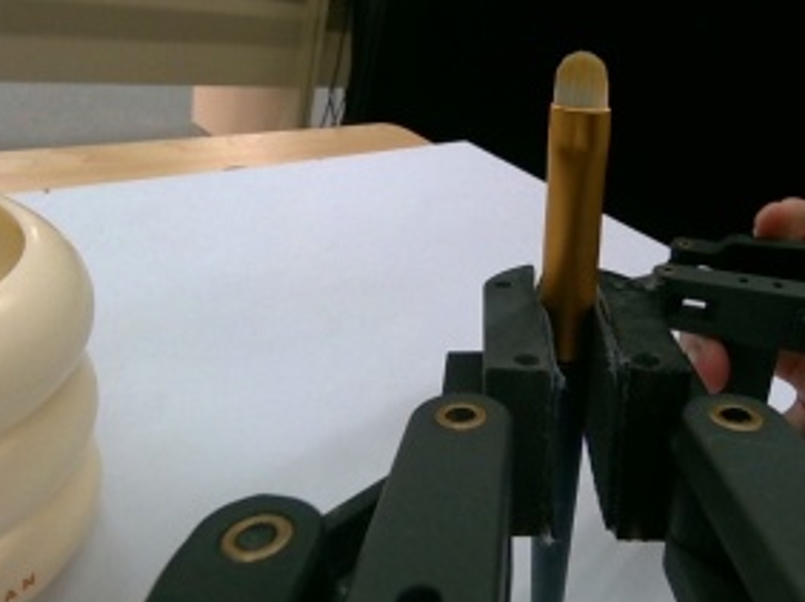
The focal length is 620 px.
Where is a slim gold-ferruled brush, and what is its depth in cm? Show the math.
Position in the image: (578, 132)
Edge pixels: (564, 361), (584, 53)
Apparent size = √((584 - 564)² + (361 - 53)²) = 309 px
Actual size ≈ 4.6 cm
Depth = focal length × actual size / apparent size = 620 × 4.6 / 309 = 9.2 cm
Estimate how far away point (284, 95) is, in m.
1.84
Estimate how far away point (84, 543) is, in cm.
19.3
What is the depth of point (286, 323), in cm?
31.4
